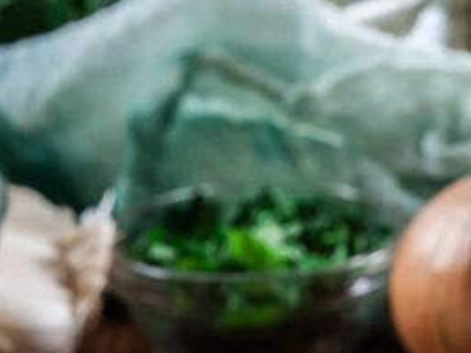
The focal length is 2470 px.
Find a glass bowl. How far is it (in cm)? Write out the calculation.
Position in the image: (255, 304)
Edge pixels: (111, 289), (385, 307)
Apparent span = √((385 − 111)² + (307 − 289)²) = 275 px
True span ≈ 8.5 cm
Depth = focal length × true span ÷ apparent span = 2470 × 8.5 ÷ 275 = 76.3 cm
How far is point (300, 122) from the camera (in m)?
0.814
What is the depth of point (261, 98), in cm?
81.8
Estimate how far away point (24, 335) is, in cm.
75.9
